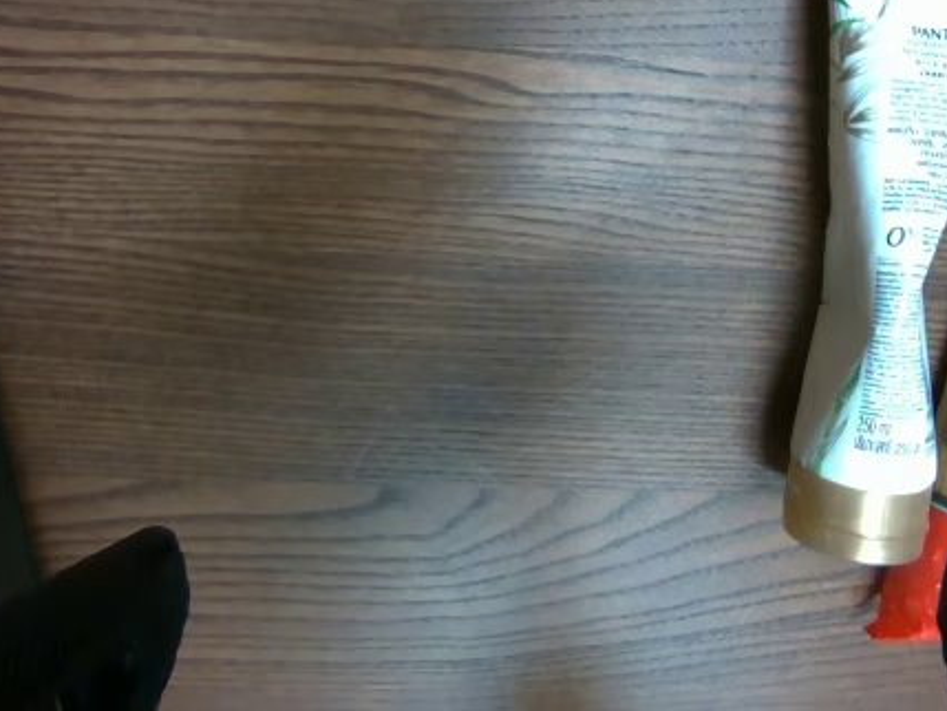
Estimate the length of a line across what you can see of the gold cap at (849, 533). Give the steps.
True size ≈ 2.4 cm
Endpoints: (845, 557), (859, 490)
Size in pixels = sqrt((859 - 845)^2 + (557 - 490)^2) = 68 px
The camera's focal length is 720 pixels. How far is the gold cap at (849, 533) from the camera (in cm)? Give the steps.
Distance from the camera = focal length * true size / size in pixels = 720 * 2.4 / 68 = 25.4 cm
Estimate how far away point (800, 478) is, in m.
0.249
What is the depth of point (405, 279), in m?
0.262
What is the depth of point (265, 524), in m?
0.282
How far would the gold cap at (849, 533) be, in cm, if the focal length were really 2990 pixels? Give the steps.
Distance from the camera = focal length * true size / size in pixels = 2990 * 2.4 / 68 = 105.5 cm
